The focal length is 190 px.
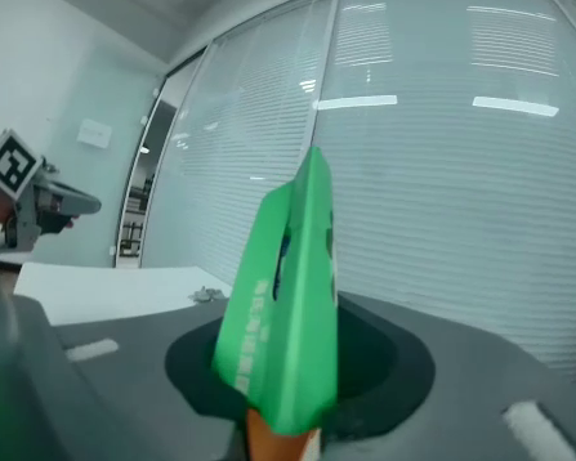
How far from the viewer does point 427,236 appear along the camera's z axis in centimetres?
39.3

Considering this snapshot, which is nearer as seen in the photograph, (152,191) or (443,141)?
(443,141)

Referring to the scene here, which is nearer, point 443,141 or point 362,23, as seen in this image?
point 443,141

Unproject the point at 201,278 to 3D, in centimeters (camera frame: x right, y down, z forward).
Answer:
(-28.1, 16.3, 62.0)

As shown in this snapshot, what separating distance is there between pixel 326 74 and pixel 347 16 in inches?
14.12

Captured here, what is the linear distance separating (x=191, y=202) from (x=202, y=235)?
192 millimetres

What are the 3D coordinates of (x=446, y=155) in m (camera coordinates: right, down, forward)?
(0.387, -0.170, 0.362)

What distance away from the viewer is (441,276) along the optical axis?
375 millimetres

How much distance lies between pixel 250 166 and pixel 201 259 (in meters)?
0.44

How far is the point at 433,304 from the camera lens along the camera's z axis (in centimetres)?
38.1

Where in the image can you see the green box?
[280,300]

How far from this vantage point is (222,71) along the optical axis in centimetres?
90.5

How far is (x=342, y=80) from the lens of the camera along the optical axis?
0.51 m

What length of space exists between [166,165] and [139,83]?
4.249ft

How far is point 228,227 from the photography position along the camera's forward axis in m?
0.73

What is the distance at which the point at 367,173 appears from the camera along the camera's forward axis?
0.47 meters

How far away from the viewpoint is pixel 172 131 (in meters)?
1.11

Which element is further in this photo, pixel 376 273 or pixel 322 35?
pixel 322 35
